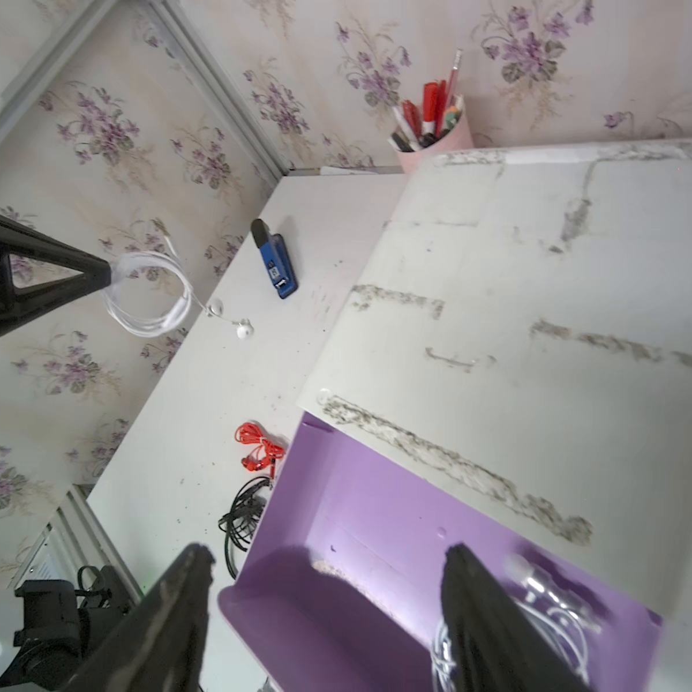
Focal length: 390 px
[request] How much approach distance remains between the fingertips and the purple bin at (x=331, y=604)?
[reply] 9.9 cm
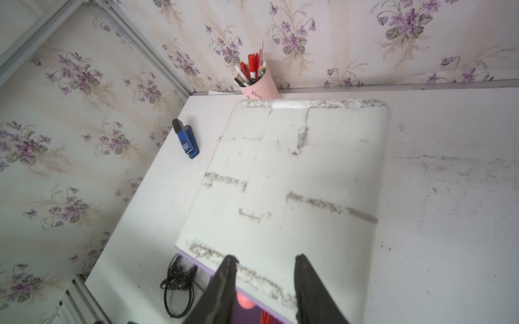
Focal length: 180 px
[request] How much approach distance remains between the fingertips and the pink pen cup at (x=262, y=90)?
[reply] 43.5 cm
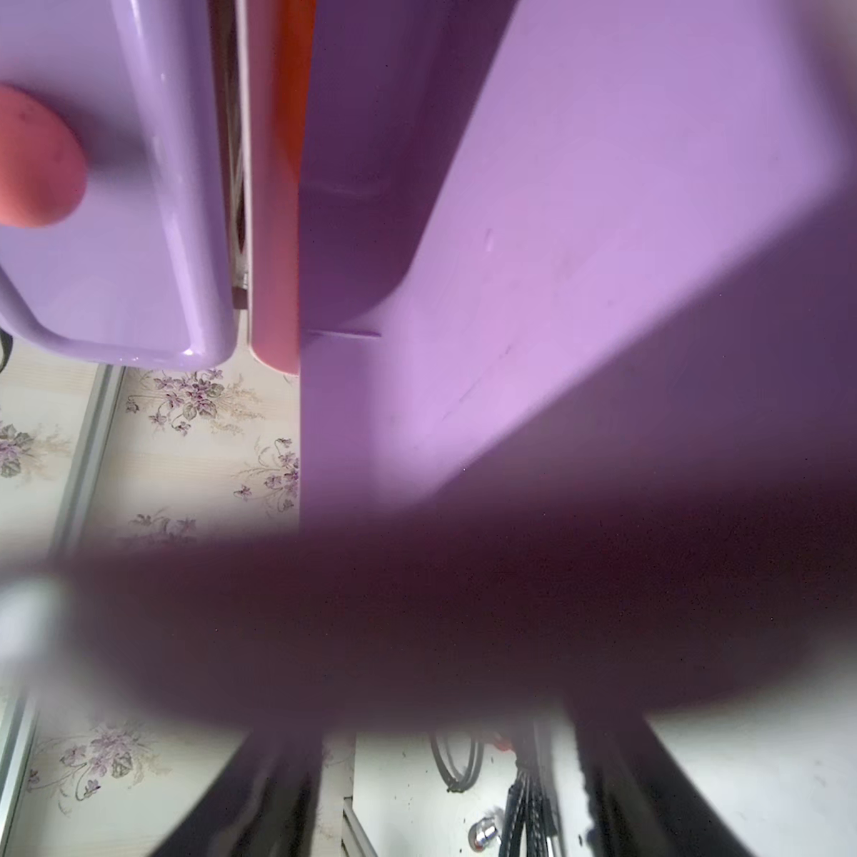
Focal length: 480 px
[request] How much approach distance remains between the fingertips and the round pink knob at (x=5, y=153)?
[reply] 3.7 cm
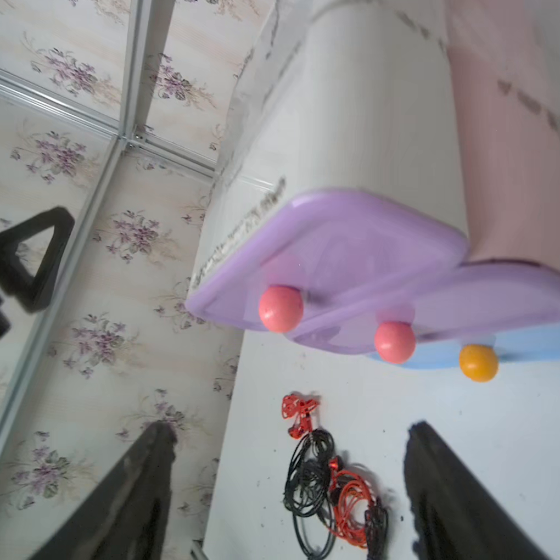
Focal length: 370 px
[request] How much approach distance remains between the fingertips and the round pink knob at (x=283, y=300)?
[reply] 8.8 cm
